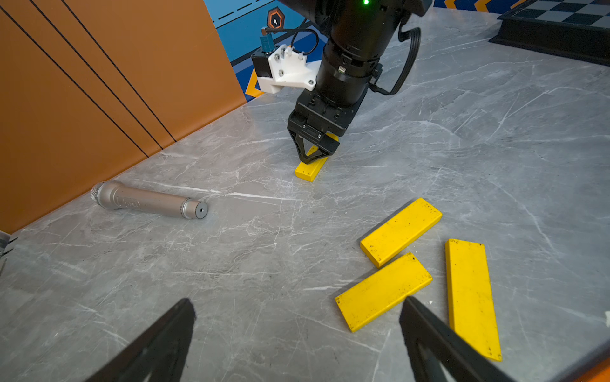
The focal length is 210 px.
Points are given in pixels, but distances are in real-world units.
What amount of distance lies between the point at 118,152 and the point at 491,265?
67.6 cm

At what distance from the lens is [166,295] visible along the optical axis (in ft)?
0.899

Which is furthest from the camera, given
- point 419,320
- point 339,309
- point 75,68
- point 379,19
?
point 75,68

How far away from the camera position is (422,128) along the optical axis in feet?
1.102

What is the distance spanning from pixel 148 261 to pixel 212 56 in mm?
405

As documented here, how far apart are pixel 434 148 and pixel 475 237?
130 mm

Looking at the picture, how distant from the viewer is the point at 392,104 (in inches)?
15.27

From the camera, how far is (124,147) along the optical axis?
0.486 metres

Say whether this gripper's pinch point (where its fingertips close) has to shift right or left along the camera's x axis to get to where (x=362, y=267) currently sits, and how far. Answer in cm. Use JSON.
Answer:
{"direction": "right", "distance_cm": 7.1}

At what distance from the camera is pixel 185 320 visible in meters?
0.088

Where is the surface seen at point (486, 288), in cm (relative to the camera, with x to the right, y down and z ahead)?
(16.8, 8.5, 19.1)

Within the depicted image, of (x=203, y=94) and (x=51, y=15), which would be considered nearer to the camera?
(x=51, y=15)

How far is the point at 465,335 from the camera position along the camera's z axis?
6.94 inches

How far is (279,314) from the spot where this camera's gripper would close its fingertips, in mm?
157

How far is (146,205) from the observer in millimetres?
345

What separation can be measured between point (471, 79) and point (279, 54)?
13.73 inches

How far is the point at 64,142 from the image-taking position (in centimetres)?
42.8

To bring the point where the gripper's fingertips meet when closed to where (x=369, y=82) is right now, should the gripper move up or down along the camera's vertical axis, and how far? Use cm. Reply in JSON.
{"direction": "up", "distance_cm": 15.5}

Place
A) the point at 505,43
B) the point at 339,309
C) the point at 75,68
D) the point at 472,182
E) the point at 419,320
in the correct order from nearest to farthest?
the point at 419,320
the point at 339,309
the point at 472,182
the point at 75,68
the point at 505,43

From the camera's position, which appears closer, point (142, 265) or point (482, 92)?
point (142, 265)

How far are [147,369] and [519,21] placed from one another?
636 millimetres

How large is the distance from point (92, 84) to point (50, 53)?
6.0 cm

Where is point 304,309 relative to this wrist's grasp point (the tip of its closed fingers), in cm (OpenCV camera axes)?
(0.6, 7.1, 13.1)

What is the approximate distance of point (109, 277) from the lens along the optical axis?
1.024 feet

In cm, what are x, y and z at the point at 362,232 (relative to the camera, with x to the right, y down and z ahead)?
(7.8, 5.2, 26.2)

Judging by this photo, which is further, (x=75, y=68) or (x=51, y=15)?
(x=75, y=68)

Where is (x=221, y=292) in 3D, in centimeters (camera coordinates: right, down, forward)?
(-9.3, 12.0, 25.9)
